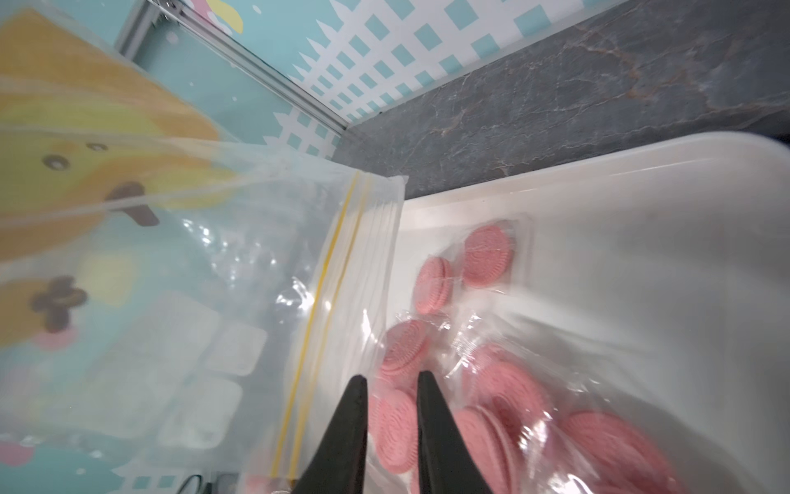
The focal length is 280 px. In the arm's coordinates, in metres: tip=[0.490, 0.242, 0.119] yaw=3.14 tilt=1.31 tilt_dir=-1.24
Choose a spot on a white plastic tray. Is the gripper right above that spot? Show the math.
White plastic tray: at (656, 278)
Going straight down, the gripper lands at: (500, 420)
Error right in the picture ≈ 0.076 m
Error up in the picture ≈ 0.047 m
Picture right, in the arm's axes = (cos(yaw), sin(yaw)) = (cos(3.14), sin(3.14)) = (-1.000, 0.002)
Picture up, in the arm's axes = (-sin(yaw), cos(yaw)) = (-0.002, -1.000)
Move = error right × picture right + error up × picture up = 0.076 × (-1.000, 0.002) + 0.047 × (-0.002, -1.000) = (-0.076, -0.047) m
Target = tip + move = (0.490, 0.242) + (-0.076, -0.047) = (0.414, 0.195) m
Length of the move = √((-0.076)² + (-0.047)²) = 0.089 m
Lined up (within 0.02 m)? 0.089 ≥ 0.02, so no
